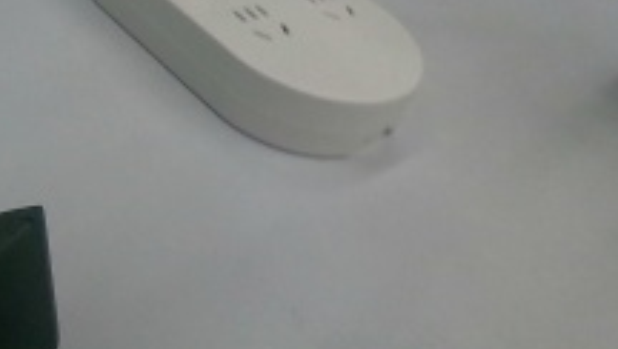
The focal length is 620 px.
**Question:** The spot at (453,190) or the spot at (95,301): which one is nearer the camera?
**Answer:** The spot at (95,301)

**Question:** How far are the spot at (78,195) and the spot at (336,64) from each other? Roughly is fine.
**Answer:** Roughly 111 mm

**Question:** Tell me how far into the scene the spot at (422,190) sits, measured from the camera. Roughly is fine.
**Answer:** Roughly 259 mm

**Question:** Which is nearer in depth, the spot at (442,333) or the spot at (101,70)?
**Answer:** The spot at (442,333)

